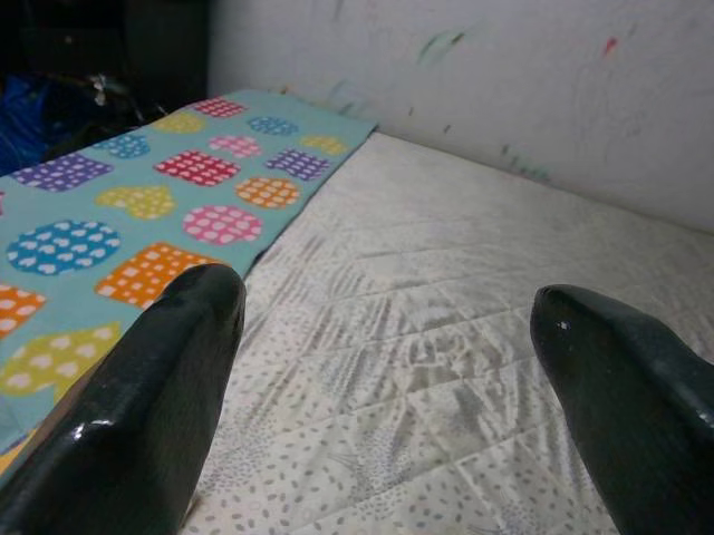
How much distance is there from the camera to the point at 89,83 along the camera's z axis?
113.9cm

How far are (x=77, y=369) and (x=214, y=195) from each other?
1.420ft

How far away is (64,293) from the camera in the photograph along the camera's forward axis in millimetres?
563

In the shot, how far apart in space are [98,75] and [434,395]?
1151mm

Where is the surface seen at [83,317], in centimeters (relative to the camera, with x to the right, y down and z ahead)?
(-34.5, 5.8, 54.0)

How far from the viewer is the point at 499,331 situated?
2.286ft

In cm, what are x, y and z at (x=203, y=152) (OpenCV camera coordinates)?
(-35.1, -25.4, 96.3)

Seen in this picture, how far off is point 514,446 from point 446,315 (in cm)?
22.5

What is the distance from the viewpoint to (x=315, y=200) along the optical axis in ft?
3.008

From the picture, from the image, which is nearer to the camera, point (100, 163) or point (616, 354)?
point (616, 354)

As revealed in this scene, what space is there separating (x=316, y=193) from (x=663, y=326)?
89.8 centimetres

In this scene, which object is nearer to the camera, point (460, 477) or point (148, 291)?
point (460, 477)

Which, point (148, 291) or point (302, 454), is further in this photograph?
point (148, 291)

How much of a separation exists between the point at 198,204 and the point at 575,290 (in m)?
0.792

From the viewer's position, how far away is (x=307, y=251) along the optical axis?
0.763 metres

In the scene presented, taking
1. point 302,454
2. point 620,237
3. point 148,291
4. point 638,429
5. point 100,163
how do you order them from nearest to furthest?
1. point 638,429
2. point 302,454
3. point 148,291
4. point 100,163
5. point 620,237

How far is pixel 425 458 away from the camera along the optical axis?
487mm

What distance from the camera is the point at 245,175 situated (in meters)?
0.921

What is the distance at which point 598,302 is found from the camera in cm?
8.7

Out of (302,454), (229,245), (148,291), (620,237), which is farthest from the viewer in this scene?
(620,237)

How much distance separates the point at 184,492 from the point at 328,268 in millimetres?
661

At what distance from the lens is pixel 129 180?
0.810 metres

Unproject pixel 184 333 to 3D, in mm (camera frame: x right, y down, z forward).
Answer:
(-28, 10, 70)
